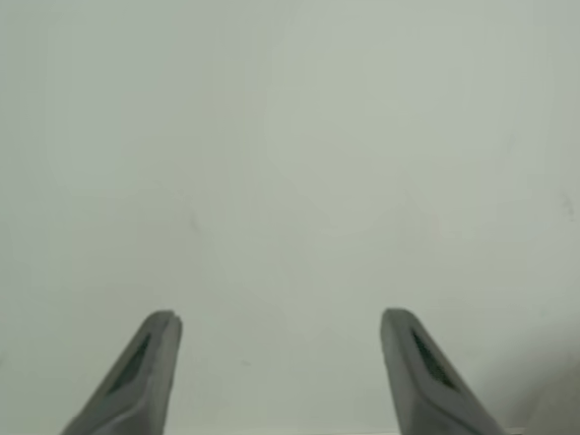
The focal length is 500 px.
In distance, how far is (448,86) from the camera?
0.508 m

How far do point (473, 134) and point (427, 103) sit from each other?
0.066 m

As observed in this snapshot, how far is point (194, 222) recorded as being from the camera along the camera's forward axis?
1.639 ft

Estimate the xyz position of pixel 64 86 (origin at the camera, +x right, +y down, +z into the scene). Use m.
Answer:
(-0.192, -0.111, 0.428)

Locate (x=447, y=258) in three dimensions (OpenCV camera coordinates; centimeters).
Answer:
(18.5, 4.9, 58.9)

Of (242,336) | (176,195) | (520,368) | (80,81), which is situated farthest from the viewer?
(520,368)

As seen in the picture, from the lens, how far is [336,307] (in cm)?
58.0

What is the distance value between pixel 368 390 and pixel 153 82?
0.460 metres

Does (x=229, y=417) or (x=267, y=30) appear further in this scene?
(x=229, y=417)

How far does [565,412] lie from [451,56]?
1.334 feet

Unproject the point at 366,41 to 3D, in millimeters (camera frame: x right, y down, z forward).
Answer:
(68, -158, 474)

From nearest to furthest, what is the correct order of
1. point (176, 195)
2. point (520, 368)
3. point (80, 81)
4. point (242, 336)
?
1. point (80, 81)
2. point (176, 195)
3. point (242, 336)
4. point (520, 368)

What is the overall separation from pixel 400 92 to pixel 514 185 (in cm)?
18.0

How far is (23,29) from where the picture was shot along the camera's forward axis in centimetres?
40.7

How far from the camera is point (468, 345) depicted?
2.139 ft

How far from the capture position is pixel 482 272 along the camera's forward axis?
1.993ft

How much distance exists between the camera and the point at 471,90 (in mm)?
514

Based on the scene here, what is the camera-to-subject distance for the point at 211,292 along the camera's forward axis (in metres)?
0.535

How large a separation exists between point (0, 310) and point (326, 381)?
1.280ft

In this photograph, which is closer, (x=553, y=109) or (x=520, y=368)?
(x=553, y=109)

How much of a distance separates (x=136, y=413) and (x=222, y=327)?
49.2cm

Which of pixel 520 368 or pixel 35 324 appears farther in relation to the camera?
pixel 520 368

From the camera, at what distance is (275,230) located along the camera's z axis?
1.718 feet
